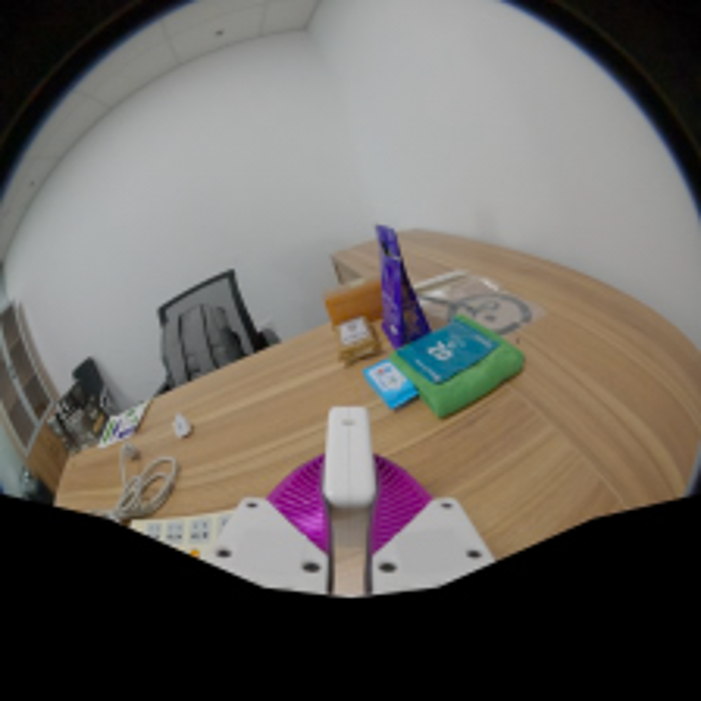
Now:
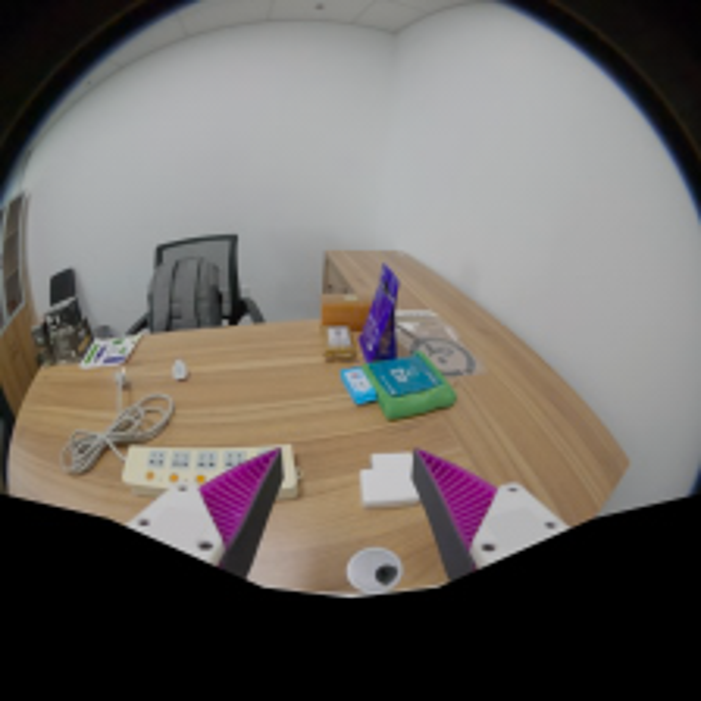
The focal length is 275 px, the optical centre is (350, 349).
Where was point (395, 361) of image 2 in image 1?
[431, 336]
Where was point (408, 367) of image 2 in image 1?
[449, 338]
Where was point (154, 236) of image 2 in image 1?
[159, 301]
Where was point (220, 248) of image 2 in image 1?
[220, 289]
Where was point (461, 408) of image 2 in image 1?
[534, 369]
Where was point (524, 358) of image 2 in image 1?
[579, 286]
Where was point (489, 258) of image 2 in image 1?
[498, 194]
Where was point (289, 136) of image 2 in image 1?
[252, 159]
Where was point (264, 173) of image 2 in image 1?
[242, 203]
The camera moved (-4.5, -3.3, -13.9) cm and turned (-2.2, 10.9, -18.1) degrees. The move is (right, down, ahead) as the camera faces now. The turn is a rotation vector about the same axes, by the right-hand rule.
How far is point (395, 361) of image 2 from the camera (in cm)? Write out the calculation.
In image 1: (431, 336)
Lens distortion: small
Without the rotation = (431, 336) rotated by (2.2, -10.9, 18.1) degrees = (379, 343)
Parallax in y = 343 − 361 = -18 px
Pixels from centre = 343 − 349 = -6 px
Depth = (focal length × move down − pixels from centre × move ahead) ÷ parallax = (275 × (-3.3) − (-6) × (-13.9)) ÷ (-18) = (-907.5 − 83.4) ÷ (-18) = -990.9 ÷ (-18) = 55.0 cm
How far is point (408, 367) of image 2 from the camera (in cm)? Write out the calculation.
In image 1: (449, 338)
Lens distortion: small
Without the rotation = (449, 338) rotated by (2.2, -10.9, 18.1) degrees = (394, 350)
Parallax in y = 350 − 367 = -17 px
Pixels from centre = 350 − 349 = 1 px
Depth = (focal length × move down − pixels from centre × move ahead) ÷ parallax = (275 × (-3.3) − 1 × (-13.9)) ÷ (-17) = (-907.5 − (-13.9)) ÷ (-17) = -893.6 ÷ (-17) = 52.6 cm
